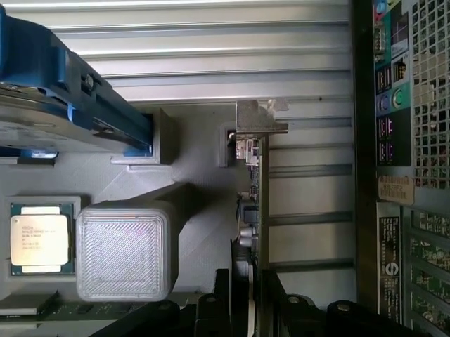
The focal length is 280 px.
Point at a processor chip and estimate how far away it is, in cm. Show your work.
Location: (39, 236)
Endpoints: (39, 214), (39, 265)
Span in pixels = 265 - 214 = 51 px
True span ~ 3.8 cm
Depth = focal length * true span / span in pixels = 280 * 3.8 / 51 = 20.9 cm
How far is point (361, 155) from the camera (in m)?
0.211
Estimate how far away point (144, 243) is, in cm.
7.9
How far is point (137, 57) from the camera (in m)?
0.222
